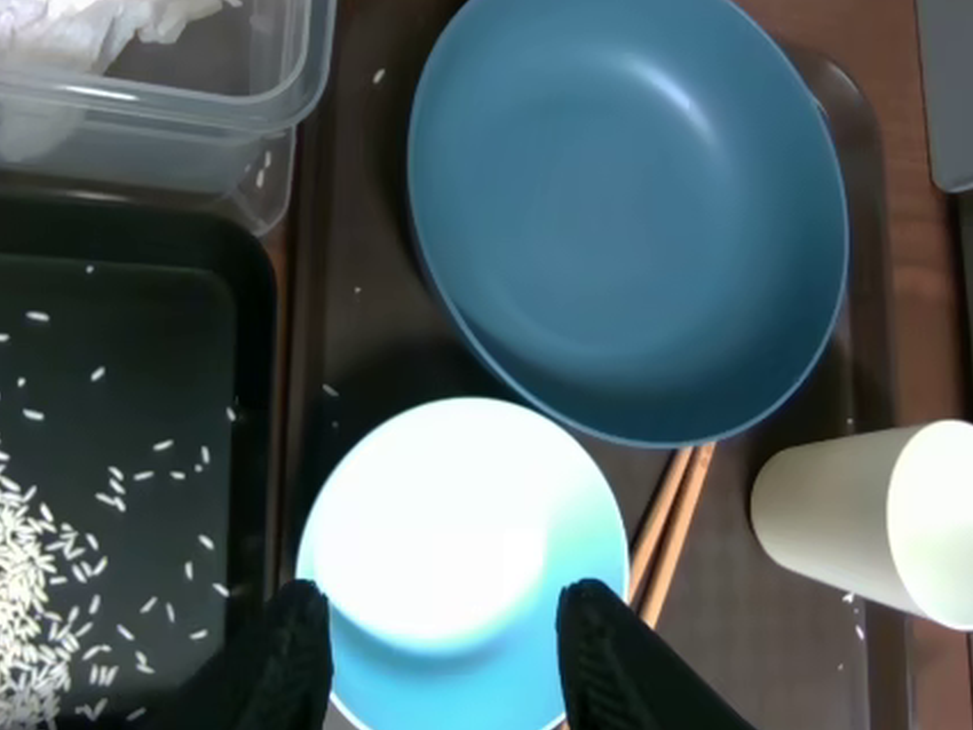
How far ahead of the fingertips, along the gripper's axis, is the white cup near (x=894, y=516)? Approximately 14.2 cm
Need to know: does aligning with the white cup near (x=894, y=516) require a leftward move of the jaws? No
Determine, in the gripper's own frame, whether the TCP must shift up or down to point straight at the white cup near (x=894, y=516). Down
